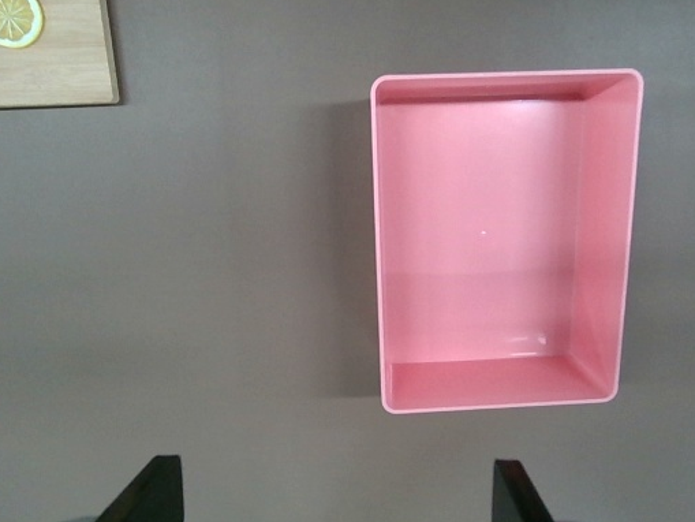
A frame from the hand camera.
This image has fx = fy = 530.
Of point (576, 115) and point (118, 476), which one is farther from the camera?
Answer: point (118, 476)
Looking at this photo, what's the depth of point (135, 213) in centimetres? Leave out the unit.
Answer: 58.5
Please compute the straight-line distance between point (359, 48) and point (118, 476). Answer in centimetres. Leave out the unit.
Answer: 57.5
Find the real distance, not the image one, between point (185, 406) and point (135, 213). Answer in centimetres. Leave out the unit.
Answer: 23.2
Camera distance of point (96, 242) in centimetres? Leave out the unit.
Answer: 59.3
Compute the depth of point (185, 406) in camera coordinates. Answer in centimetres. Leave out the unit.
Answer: 63.4
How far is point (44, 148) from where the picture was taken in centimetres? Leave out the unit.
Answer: 57.2
